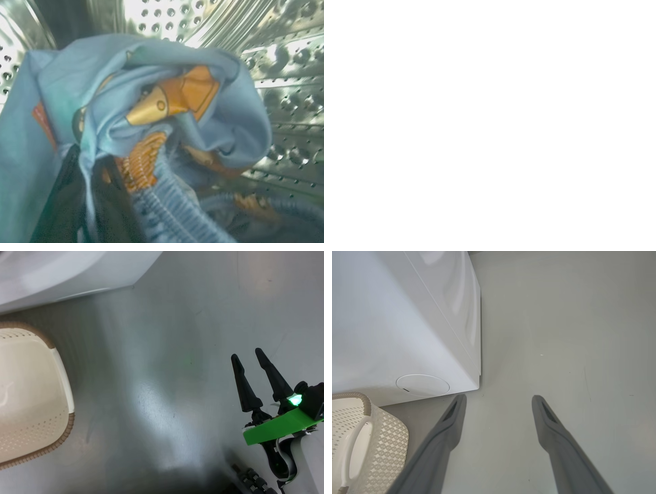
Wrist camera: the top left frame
(1) Is the surface at <273, 18> nearer than 19 inches to the camera or not? Answer in JSON.
Solution: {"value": true}
(2) I'd like the distance from the camera to the surface at <297, 158>. [inches] Answer in JSON.
Solution: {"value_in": 8.7}
(3) How much distance separates the camera from the surface at <221, 6>? [inches] Answer in JSON.
Solution: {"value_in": 10.6}
(4) When you look at this picture and think about how far things are from the camera, which would you say is nearer, the surface at <316, 172> or the surface at <279, 96>? Answer in JSON.
Solution: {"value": "surface at <316, 172>"}
(5) At what distance from the camera does the surface at <283, 75> appear? [inches] Answer in JSON.
Solution: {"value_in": 9.7}
(6) Is the surface at <278, 68> less than 4 inches out from the lens? Answer in JSON.
Solution: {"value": false}
(7) distance the surface at <316, 172> and the surface at <221, 6>
[inches] Answer in JSON.
Solution: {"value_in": 6.5}
(8) Checking: how far is the surface at <273, 18> from the surface at <278, 68>? [inches] Answer in JSON.
Solution: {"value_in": 1.9}
